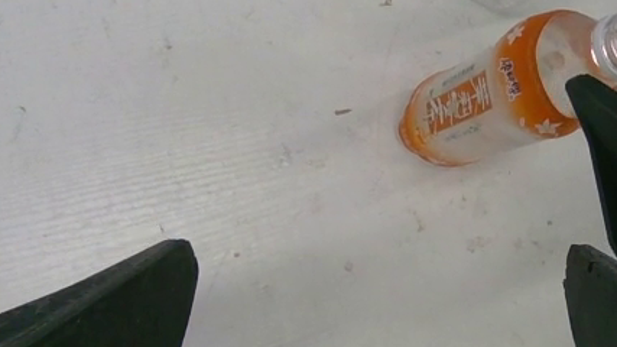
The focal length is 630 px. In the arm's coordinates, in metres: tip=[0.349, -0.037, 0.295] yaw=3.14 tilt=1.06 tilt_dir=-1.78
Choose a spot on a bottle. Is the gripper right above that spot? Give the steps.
Bottle: at (490, 107)
Going straight down, the gripper lands at: (248, 265)
Error right in the image ~ 0.108 m
Error up in the image ~ 0.083 m
Image right, in the arm's axes = (cos(yaw), sin(yaw)) = (cos(3.14), sin(3.14)) = (-1.000, 0.002)
Image up, in the arm's axes = (-sin(yaw), cos(yaw)) = (-0.002, -1.000)
Move = error right * image right + error up * image up = 0.108 * (-1.000, 0.002) + 0.083 * (-0.002, -1.000) = (-0.108, -0.083) m
Goal = tip + move = (0.349, -0.037) + (-0.108, -0.083) = (0.241, -0.120) m
Distance to move = sqrt((-0.108)**2 + (-0.083)**2) = 0.136 m
Lined up (within 0.02 m)? 0.136 >= 0.02, so no
